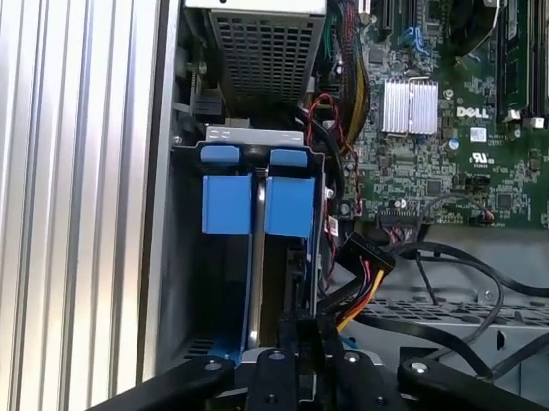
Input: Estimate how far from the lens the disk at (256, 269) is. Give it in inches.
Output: Approximately 7.2 inches.
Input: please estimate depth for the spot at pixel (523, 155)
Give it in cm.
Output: 32.6 centimetres, roughly.
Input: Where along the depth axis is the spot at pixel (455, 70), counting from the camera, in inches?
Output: The depth is 12.9 inches.
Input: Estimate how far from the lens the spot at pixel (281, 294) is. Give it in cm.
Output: The spot at pixel (281, 294) sits about 18.0 centimetres away.
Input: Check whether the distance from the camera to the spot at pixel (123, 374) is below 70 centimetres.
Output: Yes.
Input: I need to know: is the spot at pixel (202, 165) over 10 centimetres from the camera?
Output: Yes.
